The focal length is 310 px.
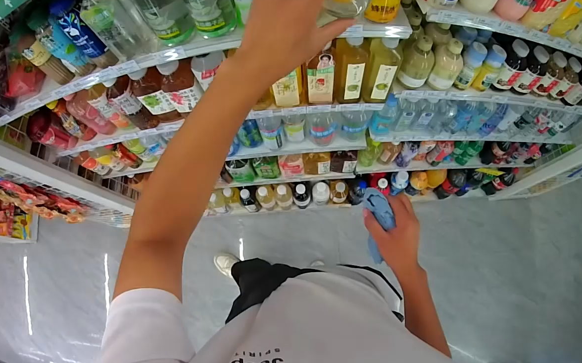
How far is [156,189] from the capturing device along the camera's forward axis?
1.006ft

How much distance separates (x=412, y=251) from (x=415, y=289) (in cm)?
6.3

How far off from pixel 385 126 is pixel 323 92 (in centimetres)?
27.2

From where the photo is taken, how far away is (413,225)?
0.482m

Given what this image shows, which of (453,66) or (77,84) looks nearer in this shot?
(77,84)

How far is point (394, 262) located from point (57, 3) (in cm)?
67.6

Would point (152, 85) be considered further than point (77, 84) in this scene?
Yes

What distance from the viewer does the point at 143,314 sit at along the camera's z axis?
23.2 cm

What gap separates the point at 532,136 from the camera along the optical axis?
82.1 centimetres

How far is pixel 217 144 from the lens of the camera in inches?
12.57

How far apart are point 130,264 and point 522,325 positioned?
78.49 inches

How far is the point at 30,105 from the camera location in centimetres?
44.8

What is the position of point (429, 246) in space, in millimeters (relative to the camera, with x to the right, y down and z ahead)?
(797, 348, 1590)

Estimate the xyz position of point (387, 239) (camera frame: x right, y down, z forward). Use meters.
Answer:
(0.158, 0.091, 0.474)

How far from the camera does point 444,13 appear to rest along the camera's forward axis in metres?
0.371

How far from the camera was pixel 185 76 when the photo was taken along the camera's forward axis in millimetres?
539

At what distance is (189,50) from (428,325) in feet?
1.960

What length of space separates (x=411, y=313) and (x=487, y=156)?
92.3 centimetres

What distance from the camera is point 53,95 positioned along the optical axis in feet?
1.462

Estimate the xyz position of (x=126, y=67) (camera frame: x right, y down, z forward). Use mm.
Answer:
(-270, -204, 439)
